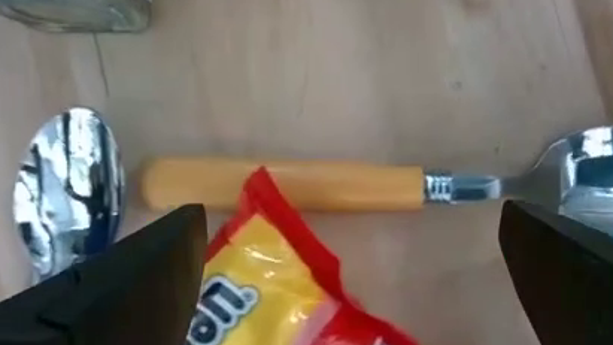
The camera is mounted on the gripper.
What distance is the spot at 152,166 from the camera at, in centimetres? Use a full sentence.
Relative to the camera, the spot at 152,166 sits at a depth of 16.9 cm.
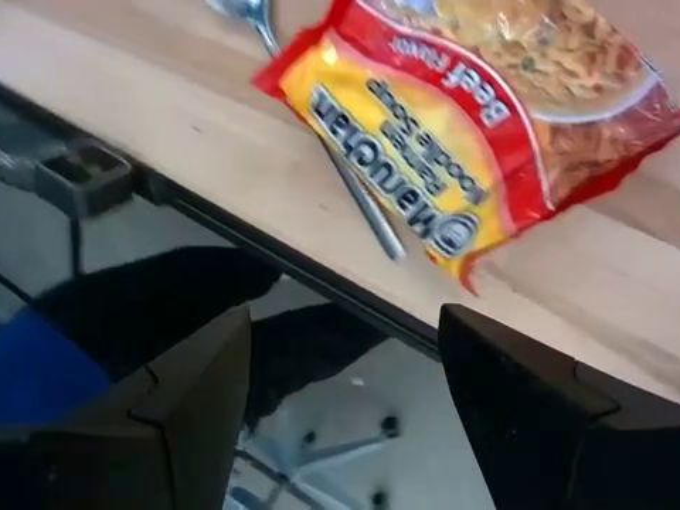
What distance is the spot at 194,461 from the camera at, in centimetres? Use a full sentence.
Relative to the camera, the spot at 194,461 sits at a depth of 6.8 cm.
